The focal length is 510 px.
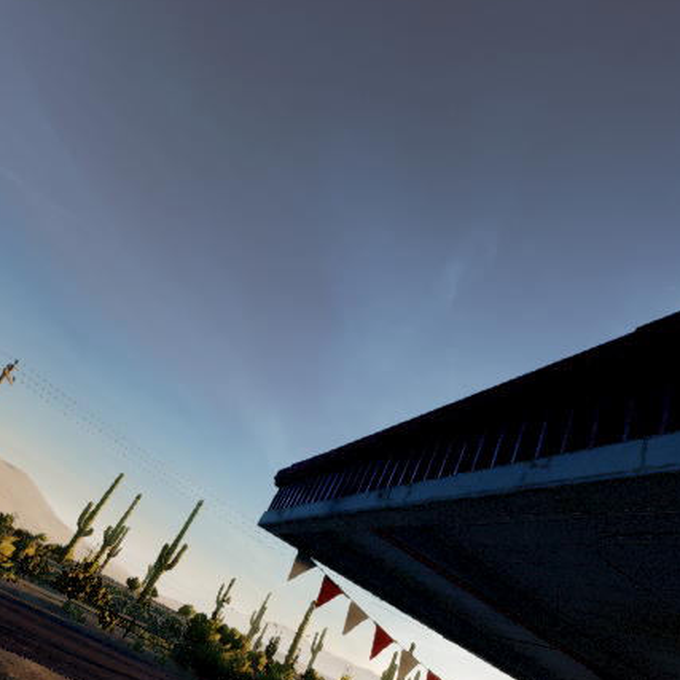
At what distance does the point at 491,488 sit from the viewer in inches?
113

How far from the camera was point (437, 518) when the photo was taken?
3.48 metres

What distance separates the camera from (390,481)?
4078 millimetres

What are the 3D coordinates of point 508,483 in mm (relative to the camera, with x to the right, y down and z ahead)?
(938, 820, 2760)

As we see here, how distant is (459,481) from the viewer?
3.19 m

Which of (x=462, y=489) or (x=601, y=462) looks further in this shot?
(x=462, y=489)

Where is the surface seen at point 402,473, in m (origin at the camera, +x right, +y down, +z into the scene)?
(0.50, 1.11, 4.00)

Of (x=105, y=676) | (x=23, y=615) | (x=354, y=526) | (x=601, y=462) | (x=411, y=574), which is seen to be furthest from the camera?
(x=23, y=615)

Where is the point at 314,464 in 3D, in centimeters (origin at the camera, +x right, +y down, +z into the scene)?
(-29, 149, 581)

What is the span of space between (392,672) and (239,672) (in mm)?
34787

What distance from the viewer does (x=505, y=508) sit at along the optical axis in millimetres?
2874

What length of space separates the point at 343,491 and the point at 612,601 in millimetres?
2462

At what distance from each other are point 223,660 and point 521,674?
20275 millimetres

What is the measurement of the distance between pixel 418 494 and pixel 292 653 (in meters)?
54.2

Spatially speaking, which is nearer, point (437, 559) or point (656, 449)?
point (656, 449)

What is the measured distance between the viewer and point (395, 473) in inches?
161

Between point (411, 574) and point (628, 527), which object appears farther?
point (411, 574)

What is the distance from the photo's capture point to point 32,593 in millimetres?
20943

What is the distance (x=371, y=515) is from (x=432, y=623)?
158 inches

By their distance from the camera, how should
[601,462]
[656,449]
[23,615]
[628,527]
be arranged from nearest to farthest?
1. [656,449]
2. [601,462]
3. [628,527]
4. [23,615]

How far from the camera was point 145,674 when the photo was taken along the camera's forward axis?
1652 centimetres

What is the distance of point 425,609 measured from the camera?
23.0 feet

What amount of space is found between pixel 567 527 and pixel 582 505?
1118 mm
